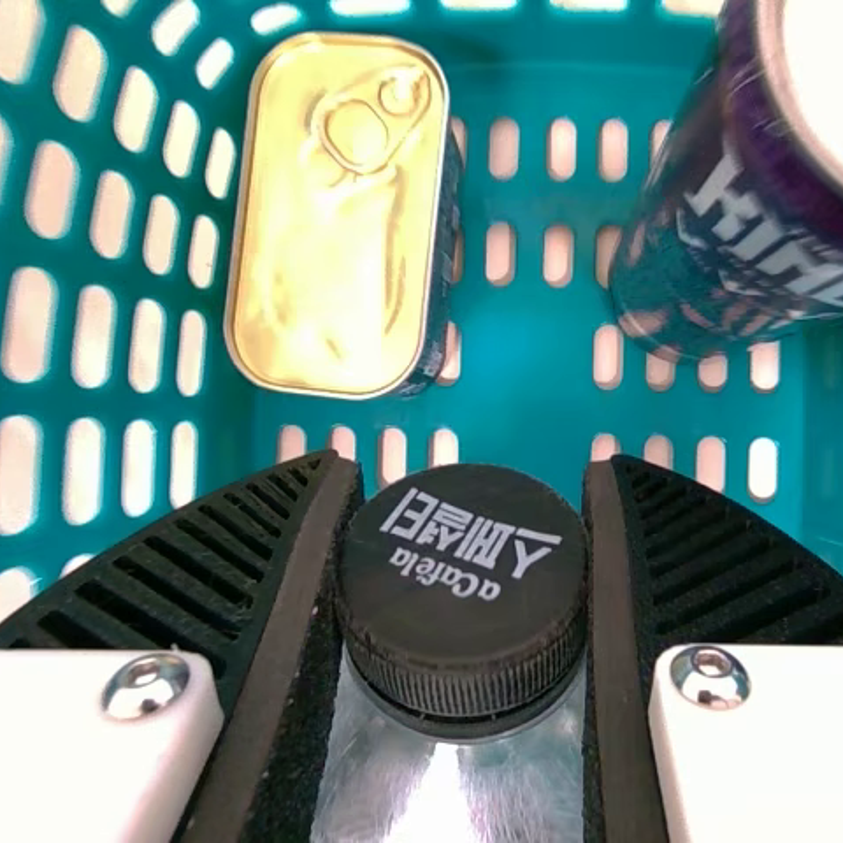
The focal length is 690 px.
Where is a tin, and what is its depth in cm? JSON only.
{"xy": [348, 215], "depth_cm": 19.2}
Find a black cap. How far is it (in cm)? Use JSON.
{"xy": [461, 589], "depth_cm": 9.8}
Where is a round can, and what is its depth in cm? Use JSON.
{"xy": [750, 241], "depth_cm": 10.7}
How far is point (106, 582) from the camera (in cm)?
8.5
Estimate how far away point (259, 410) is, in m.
0.238
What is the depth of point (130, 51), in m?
0.182
